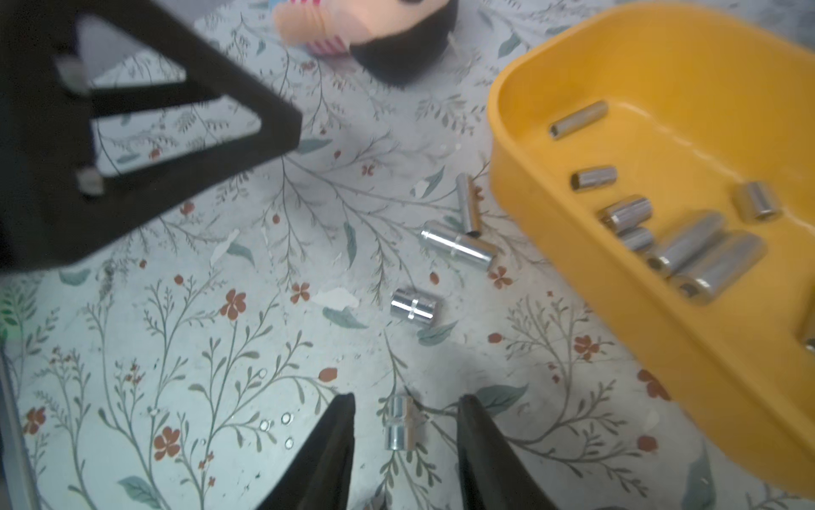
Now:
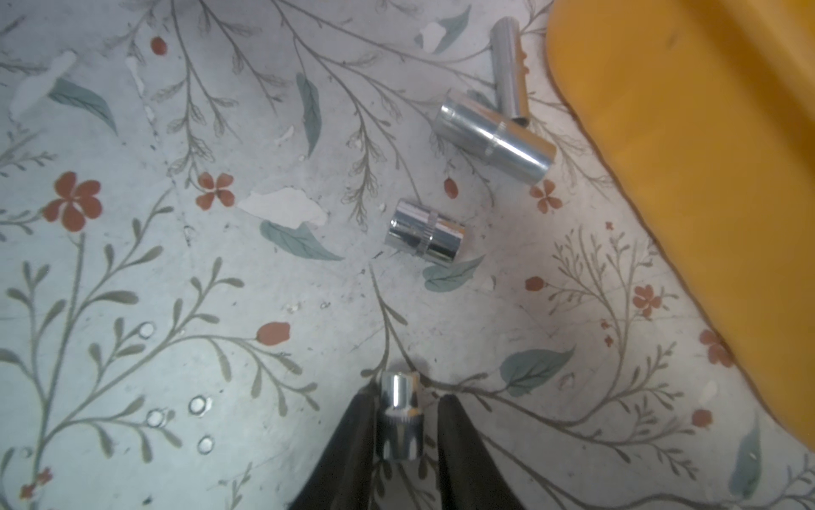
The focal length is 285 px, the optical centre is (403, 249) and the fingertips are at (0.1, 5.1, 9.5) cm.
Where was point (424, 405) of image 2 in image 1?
[418, 421]
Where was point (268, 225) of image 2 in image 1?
[326, 309]
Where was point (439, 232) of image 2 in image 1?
[418, 307]
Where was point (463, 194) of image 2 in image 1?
[442, 281]
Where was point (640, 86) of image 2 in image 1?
[531, 210]
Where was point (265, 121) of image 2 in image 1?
[327, 251]
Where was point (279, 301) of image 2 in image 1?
[332, 354]
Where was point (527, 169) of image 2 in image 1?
[480, 262]
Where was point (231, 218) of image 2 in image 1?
[307, 307]
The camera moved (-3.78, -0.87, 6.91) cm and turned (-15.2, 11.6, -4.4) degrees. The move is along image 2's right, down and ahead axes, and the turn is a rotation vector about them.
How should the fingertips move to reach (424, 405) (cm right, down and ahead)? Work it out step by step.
Match in image 1: (418, 421)
Lens distortion: small
With the camera's turn undone = (418, 421) rotated by (15.2, -11.6, 4.4) degrees = (352, 330)
Disparity in y = 330 - 405 = -75 px
Pixels from centre = 330 - 249 = 81 px
Depth = (focal length · move down - pixels from centre · move ahead) / disparity = (285 · (-0.87) - 81 · 6.91) / (-75) = (-247.95 - 559.71) / (-75) = -807.66 / (-75) = 10.8 cm
Right of the camera ≈ 0.8 cm
Down from the camera ≈ 5.5 cm
Offset = (right, down, depth) - fingertips = (0.8, 5.5, 10.8) - (0.1, 5.1, 9.5) = (0.7, 0.4, 1.3) cm
Would closing now pinch that exact spot? maybe
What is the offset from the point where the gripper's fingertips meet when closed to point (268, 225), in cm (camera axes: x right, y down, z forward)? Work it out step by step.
Match in image 1: (326, 309)
Lens distortion: small
With the camera's turn undone = (326, 309) rotated by (15.2, -11.6, 4.4) degrees = (260, 225)
Disparity in x = 260 - 268 = -8 px, too small to triangulate
Estimated depth ≈ 10.9 cm
Right of the camera = (x - centre x) · depth / focal length = (268 - 403) · 10.9 / 285 = -5.2 cm
Down from the camera = (y - centre y) · depth / focal length = (225 - 249) · 10.9 / 285 = -0.9 cm
Offset = (right, down, depth) - fingertips = (-5.2, -0.9, 10.9) - (0.1, 5.1, 9.5) = (-5.3, -6.0, 1.4) cm
Would closing now pinch that exact spot? no
